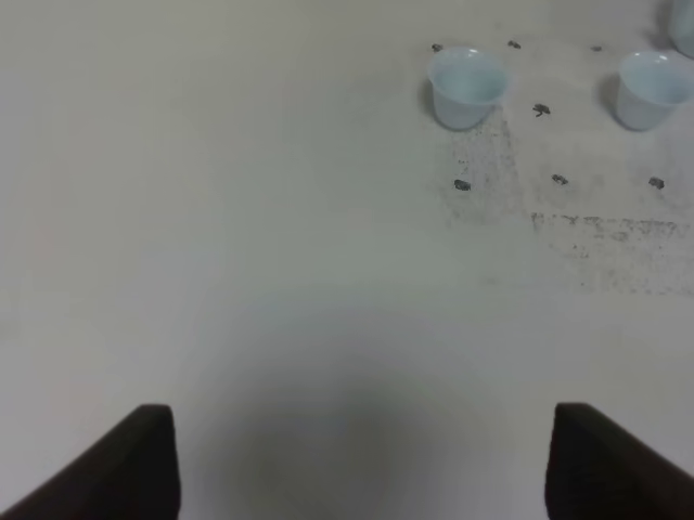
Input: So is the point at (588,282) further from the camera than 0.26 m, would you say? (yes/no)
Output: yes
Input: How far into the scene is the point at (635,131), counting from the camera? Use metres.
Output: 0.494 m
Input: What's the as-the-crow-flies distance from the point at (159,454) to the point at (635,131)? Use metres.
Output: 0.480 m
Input: Depth reading at the point at (159,454)? Use metres.
Output: 0.098 m
Input: Can you tell how far the point at (580,206) is from the camera? Use metres.
Output: 0.448 m
Input: How long would a straight line from the point at (68,404) to the point at (467,36) be? Use metres.
Output: 0.407 m
